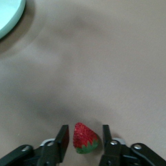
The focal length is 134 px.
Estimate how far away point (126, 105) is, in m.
0.186
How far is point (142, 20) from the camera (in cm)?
22.5
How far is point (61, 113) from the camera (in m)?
0.203
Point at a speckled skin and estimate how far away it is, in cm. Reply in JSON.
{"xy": [84, 138], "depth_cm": 15.4}
